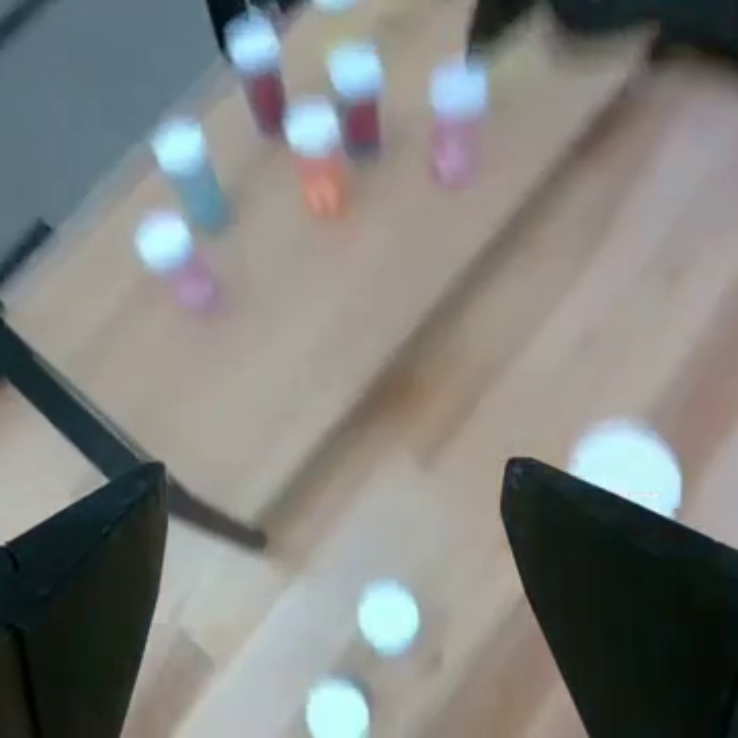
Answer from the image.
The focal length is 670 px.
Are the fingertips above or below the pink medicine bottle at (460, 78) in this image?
The fingertips appear below the pink medicine bottle at (460, 78) in the image.
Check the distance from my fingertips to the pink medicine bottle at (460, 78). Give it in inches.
My estimate: 10.8 inches.
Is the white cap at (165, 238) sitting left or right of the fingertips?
From what I can see, left.
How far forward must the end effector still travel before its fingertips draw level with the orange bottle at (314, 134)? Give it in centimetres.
24.6 centimetres.
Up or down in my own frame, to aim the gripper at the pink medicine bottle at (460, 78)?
It's up.
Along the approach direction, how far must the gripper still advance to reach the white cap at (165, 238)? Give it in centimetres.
22.2 centimetres.
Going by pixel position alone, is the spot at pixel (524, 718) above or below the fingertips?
The spot at pixel (524, 718) appears below the fingertips in the image.
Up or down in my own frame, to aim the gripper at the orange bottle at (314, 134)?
Shift up.
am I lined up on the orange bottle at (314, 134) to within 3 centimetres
No.
